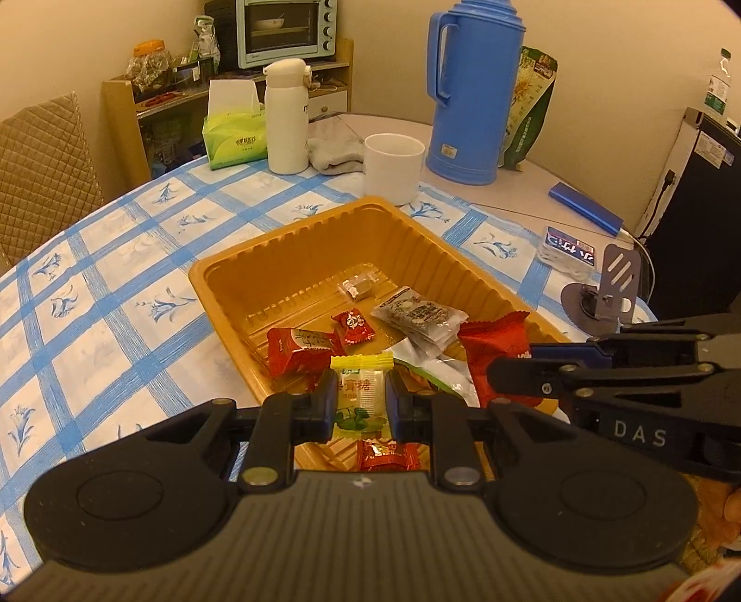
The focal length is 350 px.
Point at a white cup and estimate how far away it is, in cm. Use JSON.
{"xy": [394, 157], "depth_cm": 41.5}
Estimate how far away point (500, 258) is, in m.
0.41
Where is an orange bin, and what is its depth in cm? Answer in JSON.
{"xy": [281, 279], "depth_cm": 32.9}
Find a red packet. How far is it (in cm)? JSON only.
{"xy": [294, 350], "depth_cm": 25.7}
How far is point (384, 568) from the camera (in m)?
0.04
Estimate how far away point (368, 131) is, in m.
0.70
